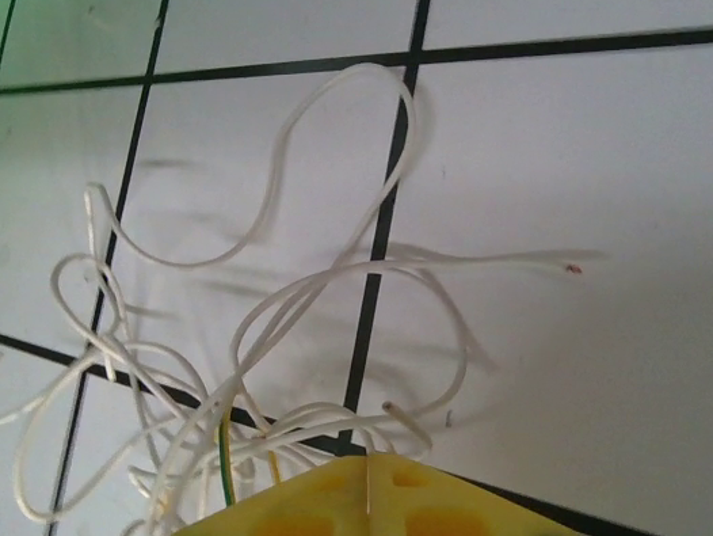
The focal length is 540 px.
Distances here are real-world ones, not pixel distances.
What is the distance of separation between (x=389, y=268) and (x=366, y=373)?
2.6 cm

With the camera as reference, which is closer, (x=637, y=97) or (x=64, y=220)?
(x=637, y=97)

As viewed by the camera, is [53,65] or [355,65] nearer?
[355,65]

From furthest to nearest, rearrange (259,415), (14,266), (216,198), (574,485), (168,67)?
(14,266), (168,67), (216,198), (259,415), (574,485)

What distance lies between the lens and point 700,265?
0.102 meters

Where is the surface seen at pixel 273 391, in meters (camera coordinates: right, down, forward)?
(-0.022, 0.033, 0.141)

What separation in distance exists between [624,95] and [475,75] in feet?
0.112

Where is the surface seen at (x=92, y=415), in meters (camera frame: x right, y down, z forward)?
(-0.086, 0.048, 0.171)

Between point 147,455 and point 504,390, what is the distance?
108 mm

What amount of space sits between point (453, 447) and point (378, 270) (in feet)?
0.147

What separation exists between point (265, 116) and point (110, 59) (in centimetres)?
8.2

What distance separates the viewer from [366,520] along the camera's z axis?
0.220 feet

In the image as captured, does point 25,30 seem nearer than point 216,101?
No

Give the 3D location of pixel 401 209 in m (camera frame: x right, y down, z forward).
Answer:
(0.011, -0.014, 0.133)

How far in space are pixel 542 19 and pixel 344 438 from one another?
4.30 inches

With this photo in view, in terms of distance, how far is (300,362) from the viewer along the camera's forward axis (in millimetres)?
139

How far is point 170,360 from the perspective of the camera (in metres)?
0.160

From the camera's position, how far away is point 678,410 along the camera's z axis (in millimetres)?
100

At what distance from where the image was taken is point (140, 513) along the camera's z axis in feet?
0.508

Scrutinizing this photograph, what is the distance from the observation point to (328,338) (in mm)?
136

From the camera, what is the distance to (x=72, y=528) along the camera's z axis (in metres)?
0.167

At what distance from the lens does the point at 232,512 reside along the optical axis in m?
0.070

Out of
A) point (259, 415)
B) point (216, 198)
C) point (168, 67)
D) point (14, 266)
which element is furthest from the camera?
point (14, 266)
